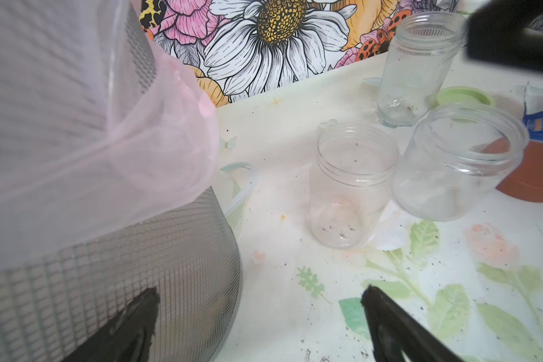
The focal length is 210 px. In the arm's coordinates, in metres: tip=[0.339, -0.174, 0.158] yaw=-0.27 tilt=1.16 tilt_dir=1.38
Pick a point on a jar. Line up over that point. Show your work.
Jar: pixel (449, 168)
Where the gripper would land: (290, 335)
Gap right in the image ≈ 0.164 m
Gap up in the image ≈ 0.113 m
Image right, in the arm's axes = (cos(yaw), sin(yaw)) = (cos(-0.27), sin(-0.27)) = (0.964, -0.267)
Image up, in the arm's axes = (-sin(yaw), cos(yaw)) = (0.267, 0.964)
Move = gap right · image right + gap up · image up = 0.164 · (0.964, -0.267) + 0.113 · (0.267, 0.964) = (0.188, 0.065) m
Goal = tip + move = (0.339, -0.174) + (0.188, 0.065) = (0.527, -0.109) m
Distance to move = √(0.188² + 0.065²) = 0.199 m
Lined up before the move (within 0.02 m)? 0.199 ≥ 0.02, so no
